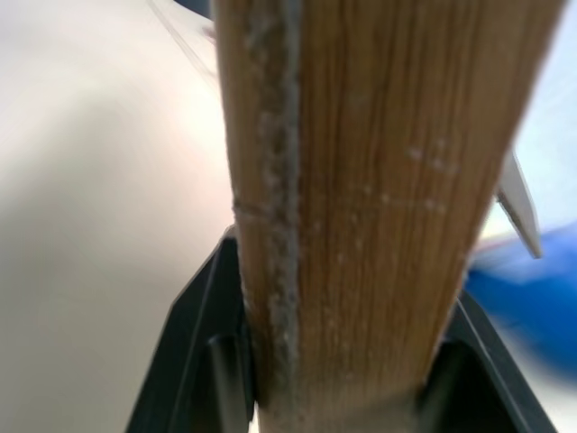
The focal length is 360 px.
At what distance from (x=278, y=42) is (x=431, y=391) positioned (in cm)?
6.1

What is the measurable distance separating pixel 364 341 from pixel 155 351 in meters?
0.033

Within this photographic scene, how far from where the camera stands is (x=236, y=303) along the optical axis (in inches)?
2.40

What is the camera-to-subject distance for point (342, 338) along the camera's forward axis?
56 millimetres

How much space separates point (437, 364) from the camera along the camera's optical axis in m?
0.060

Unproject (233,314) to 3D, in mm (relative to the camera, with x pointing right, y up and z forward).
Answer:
(-8, -16, 59)

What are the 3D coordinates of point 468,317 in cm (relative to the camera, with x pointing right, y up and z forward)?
(3.3, -1.8, 6.3)

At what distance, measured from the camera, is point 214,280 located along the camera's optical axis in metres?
0.065

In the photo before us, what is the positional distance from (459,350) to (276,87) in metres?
0.051

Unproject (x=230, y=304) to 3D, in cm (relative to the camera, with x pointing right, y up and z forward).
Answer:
(-0.9, -1.5, 6.1)

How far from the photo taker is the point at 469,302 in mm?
65

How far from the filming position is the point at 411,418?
0.064 m

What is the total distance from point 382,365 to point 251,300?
0.024 metres

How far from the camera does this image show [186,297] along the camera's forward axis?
0.204ft

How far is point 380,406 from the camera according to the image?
62 millimetres

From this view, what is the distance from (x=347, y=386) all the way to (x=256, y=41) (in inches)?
2.13

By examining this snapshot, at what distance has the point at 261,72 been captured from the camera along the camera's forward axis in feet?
0.145
